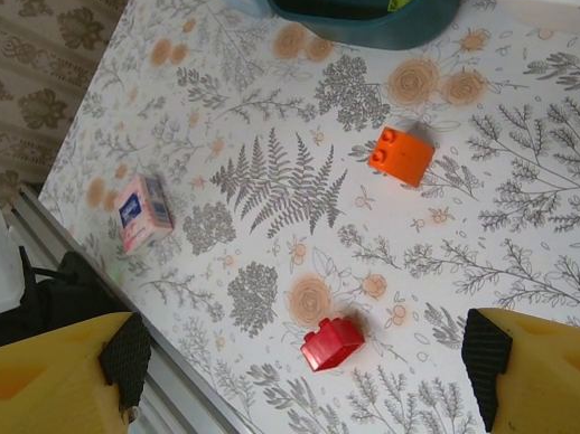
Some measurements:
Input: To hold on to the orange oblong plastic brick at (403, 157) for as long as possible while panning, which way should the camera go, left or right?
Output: right
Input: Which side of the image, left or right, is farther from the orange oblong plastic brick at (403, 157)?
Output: left
